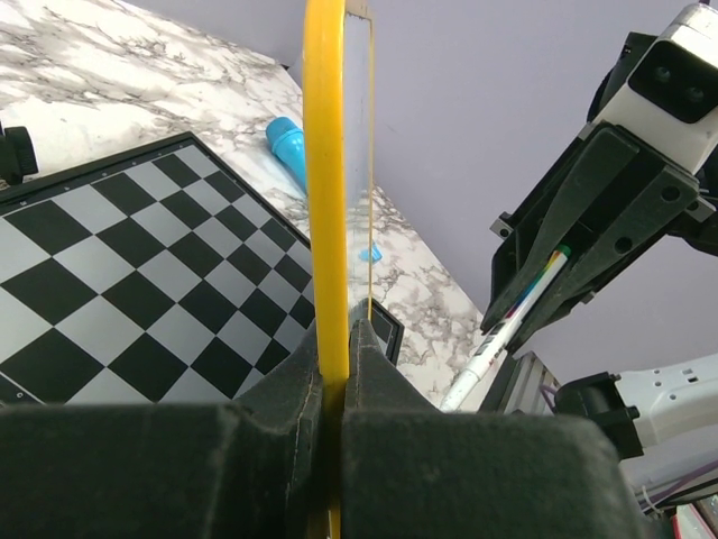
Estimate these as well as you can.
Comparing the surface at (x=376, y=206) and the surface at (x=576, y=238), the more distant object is the surface at (x=376, y=206).
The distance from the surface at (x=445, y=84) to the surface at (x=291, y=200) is 39.8 centimetres.
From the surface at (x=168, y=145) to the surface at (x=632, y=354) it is 73.8 centimetres.
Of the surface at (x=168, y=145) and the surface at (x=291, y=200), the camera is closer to the surface at (x=168, y=145).
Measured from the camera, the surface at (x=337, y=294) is 8.7 centimetres away.
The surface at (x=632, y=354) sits 71.2 centimetres from the camera.
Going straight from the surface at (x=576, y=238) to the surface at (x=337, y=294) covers 20.0 centimetres.
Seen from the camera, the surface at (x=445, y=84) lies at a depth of 76.8 centimetres.
